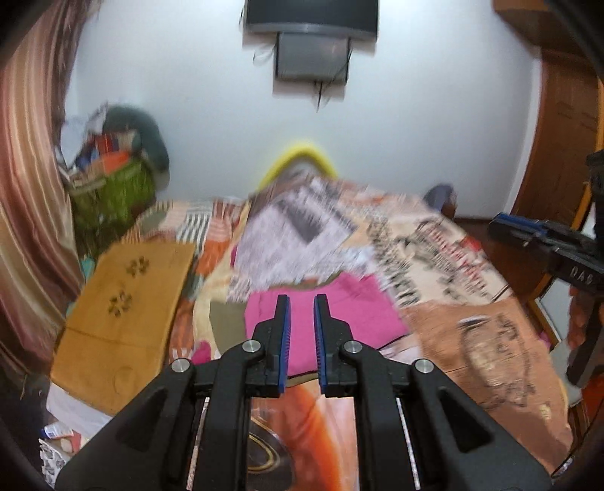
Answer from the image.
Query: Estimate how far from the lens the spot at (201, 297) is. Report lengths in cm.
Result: about 48.7 cm
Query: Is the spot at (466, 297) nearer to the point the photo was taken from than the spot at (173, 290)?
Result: yes
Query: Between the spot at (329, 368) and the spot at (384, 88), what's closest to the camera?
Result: the spot at (329, 368)
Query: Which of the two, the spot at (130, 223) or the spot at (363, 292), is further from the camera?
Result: the spot at (130, 223)
